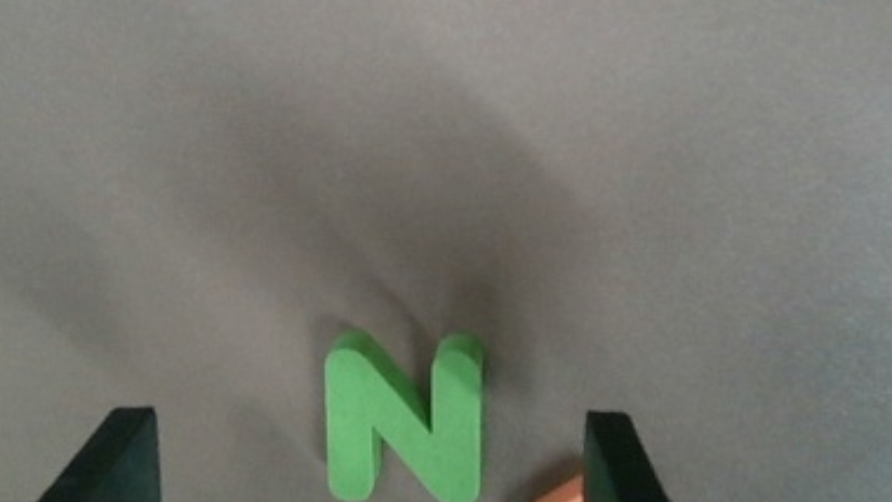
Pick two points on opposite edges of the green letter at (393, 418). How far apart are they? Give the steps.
Physical size ≈ 2.9 cm
Edge pixels: (328, 418), (481, 418)
Size in the image = 481 − 328 = 153 px
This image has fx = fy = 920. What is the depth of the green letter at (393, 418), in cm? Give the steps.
Distance = focal length × physical size ÷ size in the image = 920 × 2.9 ÷ 153 = 17.4 cm
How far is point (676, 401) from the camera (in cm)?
17.5
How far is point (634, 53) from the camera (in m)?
0.165
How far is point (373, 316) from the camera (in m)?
0.179
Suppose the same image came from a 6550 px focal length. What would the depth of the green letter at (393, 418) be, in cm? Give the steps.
Distance = focal length × physical size ÷ size in the image = 6550 × 2.9 ÷ 153 = 124.2 cm
